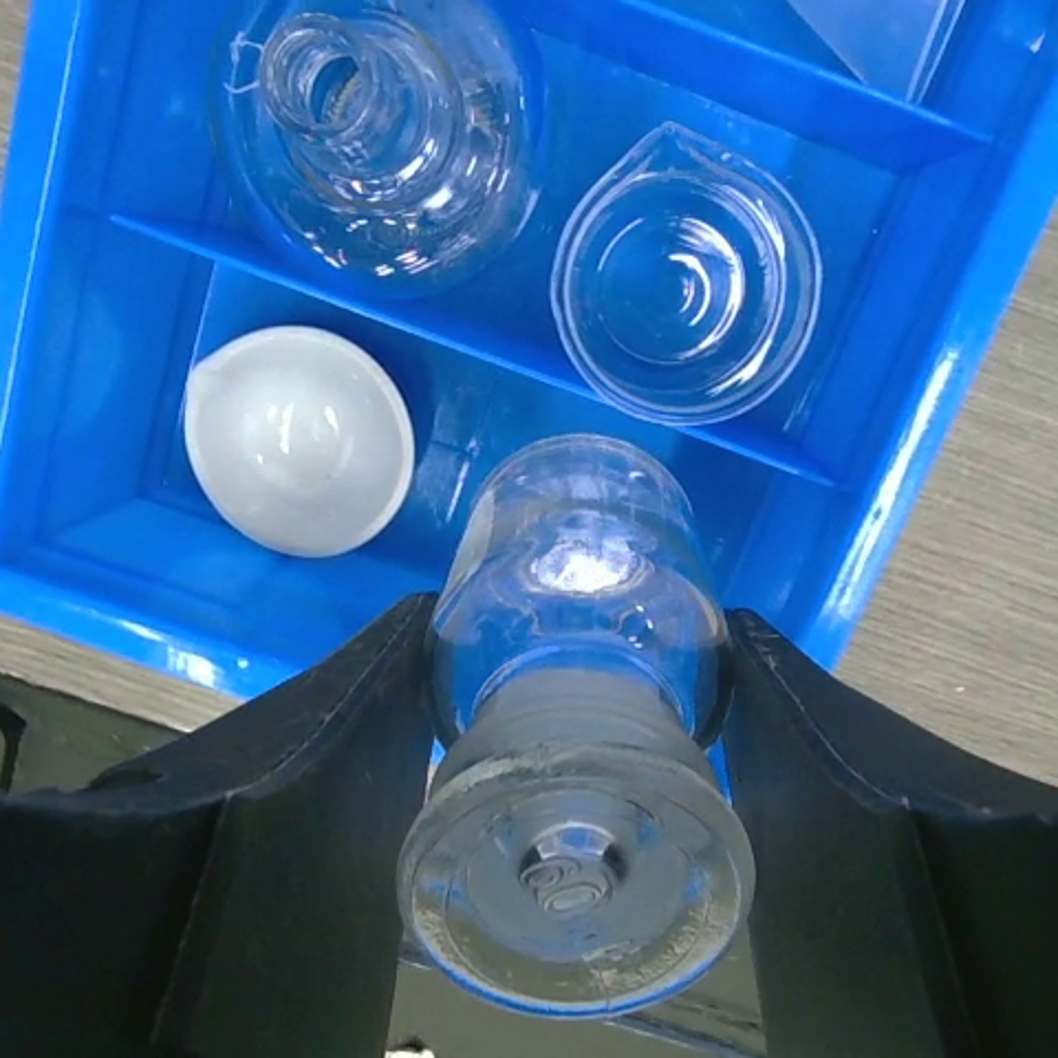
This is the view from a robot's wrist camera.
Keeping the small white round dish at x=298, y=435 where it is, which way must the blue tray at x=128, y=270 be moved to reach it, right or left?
Right.

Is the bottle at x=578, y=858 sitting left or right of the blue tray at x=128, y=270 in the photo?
Right.

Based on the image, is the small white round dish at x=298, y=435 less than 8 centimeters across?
Yes.

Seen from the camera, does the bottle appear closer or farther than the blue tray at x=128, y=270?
Closer.

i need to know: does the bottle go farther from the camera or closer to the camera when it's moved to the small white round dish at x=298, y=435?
Farther.

